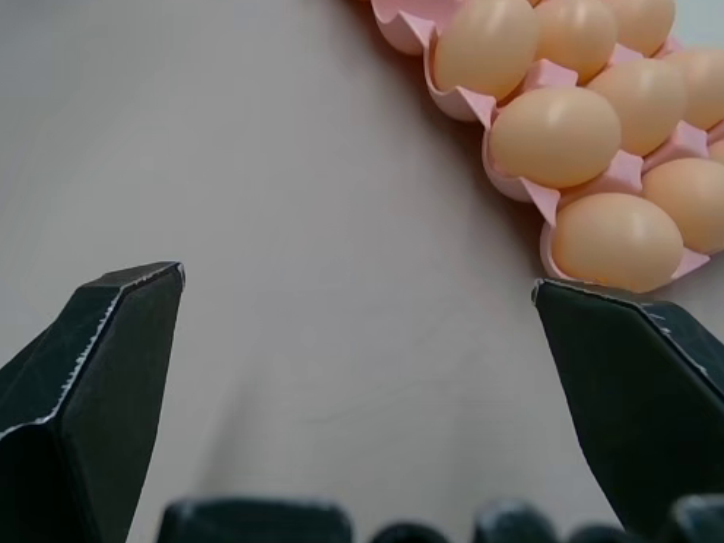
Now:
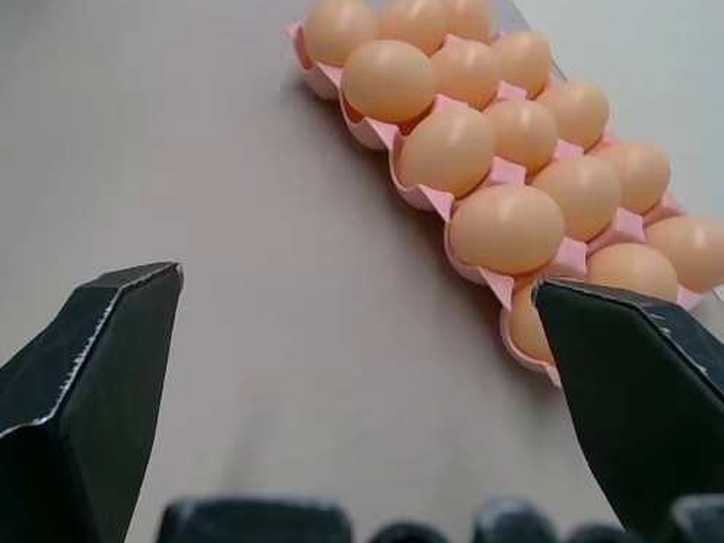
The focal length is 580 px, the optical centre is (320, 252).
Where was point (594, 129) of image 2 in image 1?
[658, 33]
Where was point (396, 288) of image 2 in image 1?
[427, 203]
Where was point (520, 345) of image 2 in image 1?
[563, 265]
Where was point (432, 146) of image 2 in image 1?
[469, 39]
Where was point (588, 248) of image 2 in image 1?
[645, 164]
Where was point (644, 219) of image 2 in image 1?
[708, 136]
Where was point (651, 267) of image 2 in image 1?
[717, 186]
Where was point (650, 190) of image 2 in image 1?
[718, 101]
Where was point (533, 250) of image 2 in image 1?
[583, 162]
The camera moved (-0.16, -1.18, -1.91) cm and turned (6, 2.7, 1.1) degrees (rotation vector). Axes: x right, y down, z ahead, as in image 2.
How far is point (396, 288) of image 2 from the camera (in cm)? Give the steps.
In image 1: (427, 203)
Lens distortion: small
Corrected for the turn = (427, 203) rotated by (-6, -2.7, -1.1) degrees = (398, 262)
Disparity in y = 262 - 288 = -26 px
Pixels from centre = 262 - 252 = 10 px
Depth = (focal length · move down - pixels from centre · move ahead) / disparity = (580 · (-1.18) - 10 · (-1.91)) / (-26) = (-684.4 - (-19.1)) / (-26) = -665.3 / (-26) = 25.6 cm
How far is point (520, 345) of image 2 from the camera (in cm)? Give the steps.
In image 1: (563, 265)
Lens distortion: small
Corrected for the turn = (563, 265) rotated by (-6, -2.7, -1.1) degrees = (534, 321)
Disparity in y = 321 - 345 = -24 px
Pixels from centre = 321 - 252 = 69 px
Depth = (focal length · move down - pixels from centre · move ahead) / disparity = (580 · (-1.18) - 69 · (-1.91)) / (-24) = (-684.4 - (-131.79)) / (-24) = -552.61 / (-24) = 23.0 cm
